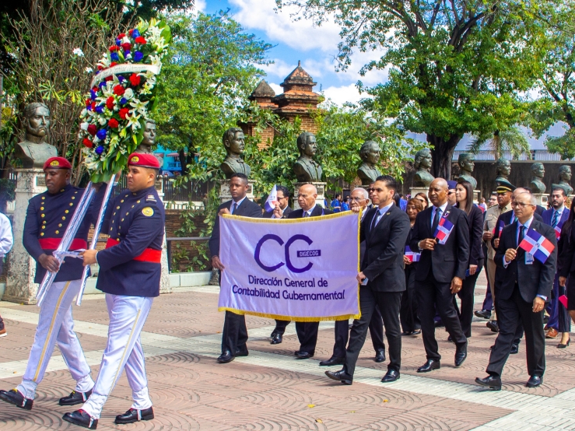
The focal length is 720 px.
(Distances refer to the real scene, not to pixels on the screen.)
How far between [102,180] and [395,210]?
2.89 meters

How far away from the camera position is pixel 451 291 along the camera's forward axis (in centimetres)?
782

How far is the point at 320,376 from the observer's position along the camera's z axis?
24.1 feet

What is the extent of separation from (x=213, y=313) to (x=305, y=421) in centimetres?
602

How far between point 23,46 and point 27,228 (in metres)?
11.5

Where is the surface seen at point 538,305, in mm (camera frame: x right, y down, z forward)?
(2357, 843, 6764)

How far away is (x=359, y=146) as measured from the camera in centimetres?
1887

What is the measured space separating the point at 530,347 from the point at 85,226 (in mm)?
4287

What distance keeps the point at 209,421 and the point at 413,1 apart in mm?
26713

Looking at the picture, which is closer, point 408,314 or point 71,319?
point 71,319

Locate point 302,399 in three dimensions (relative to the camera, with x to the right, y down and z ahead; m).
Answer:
(0.13, 1.62, 6.35)

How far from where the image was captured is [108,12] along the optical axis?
17.0 m

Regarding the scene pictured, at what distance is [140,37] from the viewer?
19.9 feet

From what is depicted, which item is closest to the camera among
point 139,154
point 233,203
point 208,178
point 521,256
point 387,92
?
point 139,154

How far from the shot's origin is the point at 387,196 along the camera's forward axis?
7.28m

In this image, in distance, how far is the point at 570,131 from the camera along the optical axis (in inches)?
1571

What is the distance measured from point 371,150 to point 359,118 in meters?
6.53

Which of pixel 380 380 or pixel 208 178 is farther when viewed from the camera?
pixel 208 178

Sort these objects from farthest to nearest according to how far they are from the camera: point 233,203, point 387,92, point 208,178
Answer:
1. point 387,92
2. point 208,178
3. point 233,203

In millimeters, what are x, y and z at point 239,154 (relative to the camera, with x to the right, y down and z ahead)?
(-973, -1232, 14510)

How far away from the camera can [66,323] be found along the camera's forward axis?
5.89 meters

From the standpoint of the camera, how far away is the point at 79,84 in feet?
55.0
